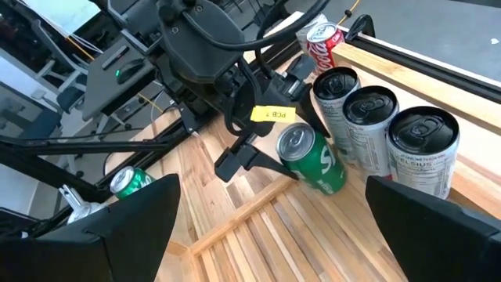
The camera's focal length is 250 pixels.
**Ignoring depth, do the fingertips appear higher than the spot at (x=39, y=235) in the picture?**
Yes.

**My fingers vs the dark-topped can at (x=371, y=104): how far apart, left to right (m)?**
My estimate is 0.111m to the right.

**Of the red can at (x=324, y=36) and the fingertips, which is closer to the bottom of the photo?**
The fingertips are closer to the bottom edge than the red can at (x=324, y=36).

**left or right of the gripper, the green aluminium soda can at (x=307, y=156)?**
That's right.

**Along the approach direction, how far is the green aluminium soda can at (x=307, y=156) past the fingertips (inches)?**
The green aluminium soda can at (x=307, y=156): 7.4in.

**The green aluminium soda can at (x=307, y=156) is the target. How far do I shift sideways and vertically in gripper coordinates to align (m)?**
Shift 0.053m to the right and 0.072m down.

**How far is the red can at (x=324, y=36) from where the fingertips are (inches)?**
Roughly 15.7in.

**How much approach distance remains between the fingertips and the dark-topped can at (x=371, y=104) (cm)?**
I'd say 16.6cm.

